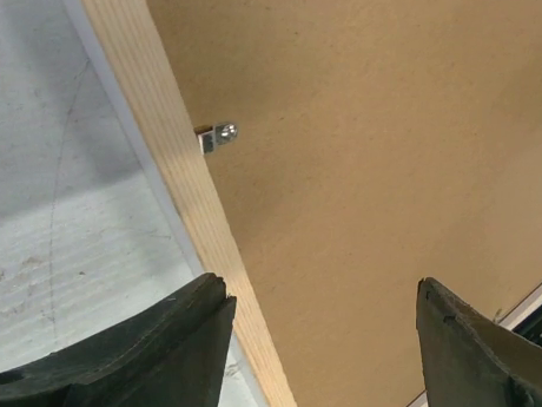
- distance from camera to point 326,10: 17.9 cm
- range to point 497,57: 24.9 cm
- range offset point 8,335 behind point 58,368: 9.8 cm
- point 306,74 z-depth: 18.8 cm
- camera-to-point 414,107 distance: 23.2 cm
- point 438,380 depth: 10.9 cm
